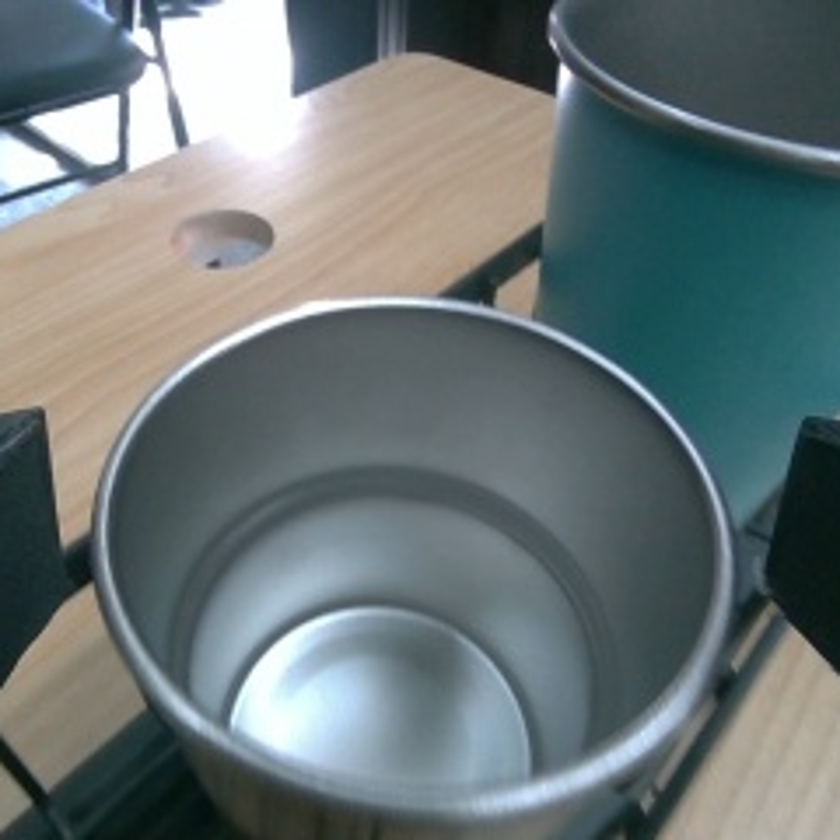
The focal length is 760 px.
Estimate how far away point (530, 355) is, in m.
0.119
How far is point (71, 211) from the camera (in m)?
0.380
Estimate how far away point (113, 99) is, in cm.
178.7
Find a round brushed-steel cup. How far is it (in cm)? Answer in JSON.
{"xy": [411, 568], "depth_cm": 15.1}
